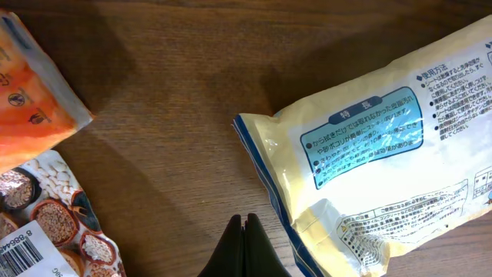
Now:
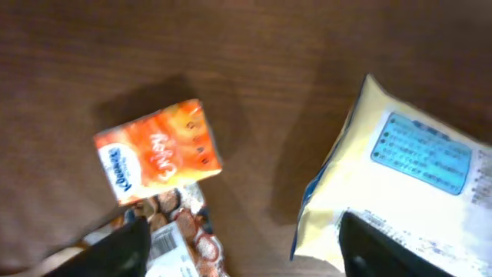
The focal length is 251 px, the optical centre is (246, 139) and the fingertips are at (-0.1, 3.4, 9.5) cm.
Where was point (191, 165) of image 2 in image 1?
[10, 129]
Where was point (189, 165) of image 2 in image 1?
[6, 129]
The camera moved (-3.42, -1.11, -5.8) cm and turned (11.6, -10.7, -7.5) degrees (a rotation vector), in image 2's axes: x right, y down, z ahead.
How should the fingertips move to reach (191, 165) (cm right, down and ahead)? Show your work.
Same point in image 1: (10, 129)
Lens distortion: small
With the camera's turn undone = (10, 129) rotated by (-11.6, 10.7, 7.5) degrees = (85, 154)
Shift in x = 85 - 191 = -106 px
Pixels from centre = 85 - 246 = -161 px
Depth = (focal length * move right - pixels from centre * move ahead) / shift = (251 * (-3.42) - (-161) * (-5.8)) / (-106) = (-858.42 - 933.8) / (-106) = -1792.22 / (-106) = 16.9 cm
Right of the camera = (x - centre x) * depth / focal length = (191 - 246) * 16.9 / 251 = -3.7 cm
Down from the camera = (y - centre y) * depth / focal length = (165 - 139) * 16.9 / 251 = 1.8 cm
Offset = (right, down, depth) - fingertips = (-3.7, 1.8, 16.9) - (-0.1, 3.4, 9.5) = (-3.6, -1.6, 7.4) cm
Between the fingers? no
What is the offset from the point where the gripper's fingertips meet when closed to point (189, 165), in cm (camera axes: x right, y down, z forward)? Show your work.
Same point in image 1: (6, 129)
Lens distortion: small
With the camera's turn undone = (6, 129) rotated by (-11.6, 10.7, 7.5) degrees = (82, 154)
Shift in x = 82 - 189 = -107 px
Pixels from centre = 82 - 246 = -164 px
Depth = (focal length * move right - pixels from centre * move ahead) / shift = (251 * (-3.42) - (-164) * (-5.8)) / (-107) = (-858.42 - 951.2) / (-107) = -1809.62 / (-107) = 16.9 cm
Right of the camera = (x - centre x) * depth / focal length = (189 - 246) * 16.9 / 251 = -3.8 cm
Down from the camera = (y - centre y) * depth / focal length = (165 - 139) * 16.9 / 251 = 1.8 cm
Offset = (right, down, depth) - fingertips = (-3.8, 1.8, 16.9) - (-0.1, 3.4, 9.5) = (-3.7, -1.6, 7.4) cm
Between the fingers? no
